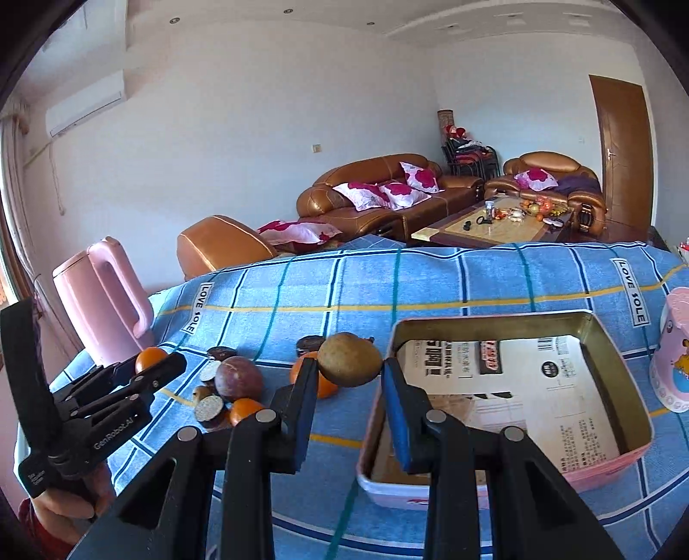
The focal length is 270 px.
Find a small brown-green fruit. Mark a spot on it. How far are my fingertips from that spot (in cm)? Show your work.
Where the fingertips would meet: pixel (349, 369), depth ≈ 12.9 cm
Small brown-green fruit: pixel (350, 360), depth ≈ 11.4 cm
Forward = object depth - fingertip depth = 11.4 - 12.9 = -1.5 cm
Right of the fingertips ≈ 0.0 cm
Down from the fingertips ≈ -0.9 cm
Distance = √(forward² + right² + down²) = √((-1.5)² + 0.0² + (-0.9)²) = 1.7 cm
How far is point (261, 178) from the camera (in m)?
2.193
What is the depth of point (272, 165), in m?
2.214
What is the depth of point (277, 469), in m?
0.065
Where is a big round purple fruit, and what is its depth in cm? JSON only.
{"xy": [238, 379], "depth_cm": 21.8}
